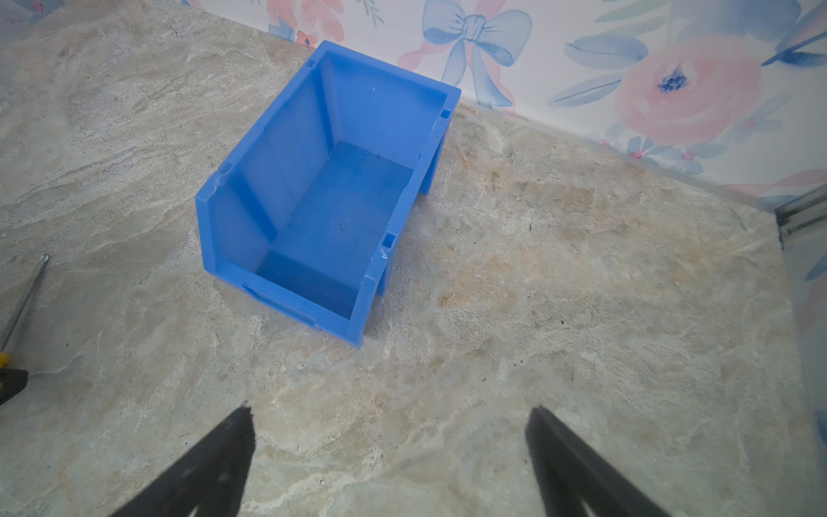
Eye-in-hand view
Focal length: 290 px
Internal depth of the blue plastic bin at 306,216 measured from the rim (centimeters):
11.0
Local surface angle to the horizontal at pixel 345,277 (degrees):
1
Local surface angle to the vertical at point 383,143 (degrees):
3
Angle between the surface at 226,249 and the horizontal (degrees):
89
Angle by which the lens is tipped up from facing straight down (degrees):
25
